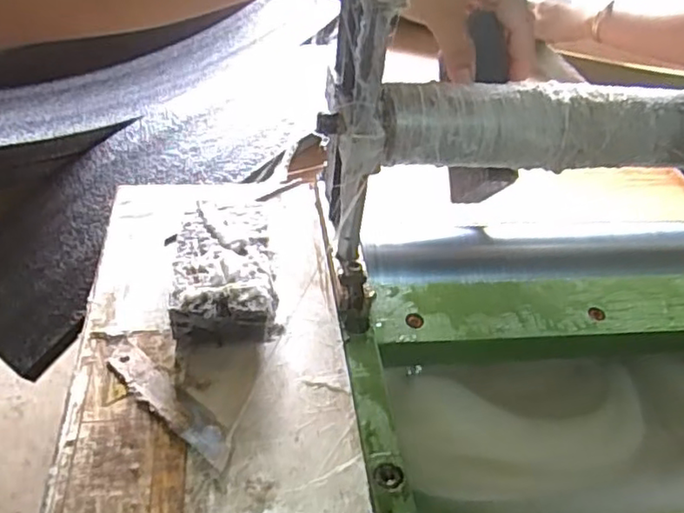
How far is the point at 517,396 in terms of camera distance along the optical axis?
1.391 ft

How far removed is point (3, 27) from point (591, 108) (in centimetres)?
33.0

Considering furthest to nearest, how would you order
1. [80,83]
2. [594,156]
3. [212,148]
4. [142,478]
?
[80,83] > [212,148] > [594,156] > [142,478]

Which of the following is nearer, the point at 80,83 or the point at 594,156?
the point at 594,156

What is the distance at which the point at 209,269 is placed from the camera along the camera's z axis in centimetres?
36.0

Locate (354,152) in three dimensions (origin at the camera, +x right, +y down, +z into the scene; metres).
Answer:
(0.007, -0.057, 0.343)

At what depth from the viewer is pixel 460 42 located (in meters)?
0.44

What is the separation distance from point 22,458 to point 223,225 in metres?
1.15

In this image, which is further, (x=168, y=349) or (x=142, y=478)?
(x=168, y=349)

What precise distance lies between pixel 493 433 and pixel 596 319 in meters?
0.10

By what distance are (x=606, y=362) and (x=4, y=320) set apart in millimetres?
462

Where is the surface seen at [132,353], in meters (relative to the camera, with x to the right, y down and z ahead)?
(-0.115, 0.053, 0.348)

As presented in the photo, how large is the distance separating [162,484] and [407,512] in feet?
0.37

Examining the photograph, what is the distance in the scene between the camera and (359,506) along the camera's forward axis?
28.9 centimetres

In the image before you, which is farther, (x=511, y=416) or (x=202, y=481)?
(x=511, y=416)

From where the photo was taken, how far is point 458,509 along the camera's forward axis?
1.177ft

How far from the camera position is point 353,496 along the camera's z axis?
0.29 meters

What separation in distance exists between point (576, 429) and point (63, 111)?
0.54 meters

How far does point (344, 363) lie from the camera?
0.35m

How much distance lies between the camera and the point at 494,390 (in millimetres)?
426

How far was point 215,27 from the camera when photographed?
0.84m

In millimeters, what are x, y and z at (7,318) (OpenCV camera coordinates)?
(-266, 49, 505)

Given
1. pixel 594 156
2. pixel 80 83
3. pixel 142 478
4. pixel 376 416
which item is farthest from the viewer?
pixel 80 83
